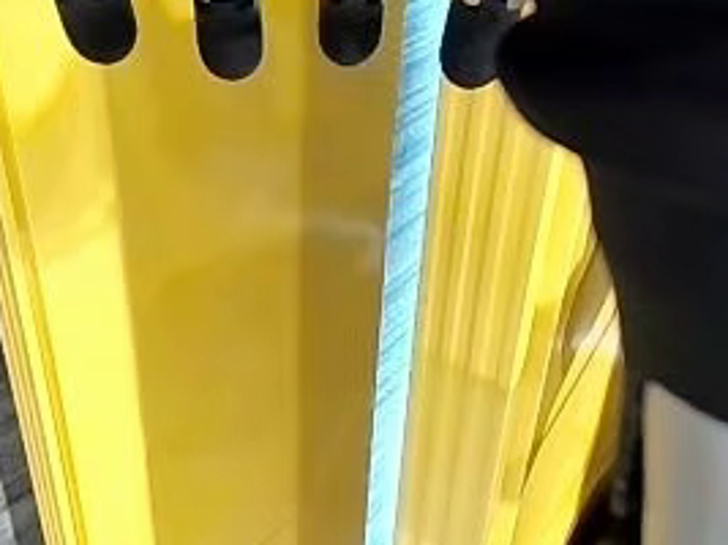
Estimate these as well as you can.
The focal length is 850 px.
nearer item, pixel (219, 31) vs pixel (91, 102):
Pixel (219, 31).
nearer item, pixel (260, 456) vs pixel (464, 421):
Pixel (464, 421).
nearer item, pixel (39, 290) vs pixel (677, 442):
Pixel (677, 442).
pixel (306, 401) camera distance:
95.8 centimeters.
Euclidean pixel (219, 31)–pixel (306, 401):
80.5 centimeters.
Distance (pixel (677, 442), pixel (39, 290)):
56.9 centimeters.
